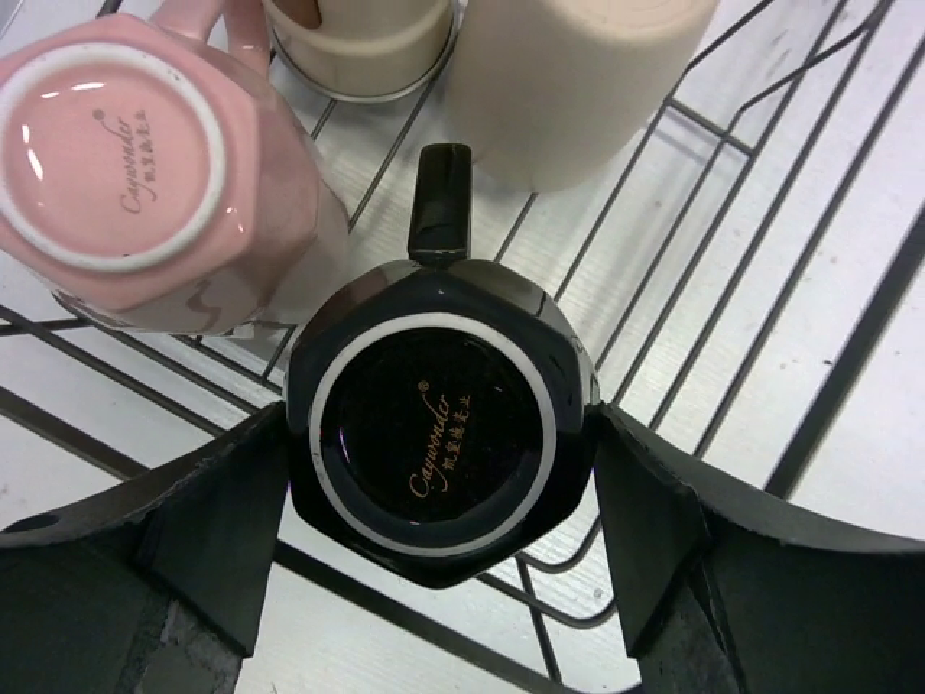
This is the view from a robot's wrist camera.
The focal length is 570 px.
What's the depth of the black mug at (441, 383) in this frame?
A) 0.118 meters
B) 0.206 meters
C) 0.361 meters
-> A)
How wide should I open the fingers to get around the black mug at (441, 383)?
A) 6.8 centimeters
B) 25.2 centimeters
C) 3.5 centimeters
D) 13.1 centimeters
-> A)
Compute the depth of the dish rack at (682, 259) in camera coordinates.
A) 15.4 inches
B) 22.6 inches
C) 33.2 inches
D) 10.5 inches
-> D)
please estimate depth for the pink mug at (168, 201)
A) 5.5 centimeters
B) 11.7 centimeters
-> B)
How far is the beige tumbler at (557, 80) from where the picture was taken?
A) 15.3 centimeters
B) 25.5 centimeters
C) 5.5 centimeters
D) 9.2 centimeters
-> A)
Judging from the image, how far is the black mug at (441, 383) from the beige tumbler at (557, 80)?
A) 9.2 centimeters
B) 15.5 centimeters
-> A)
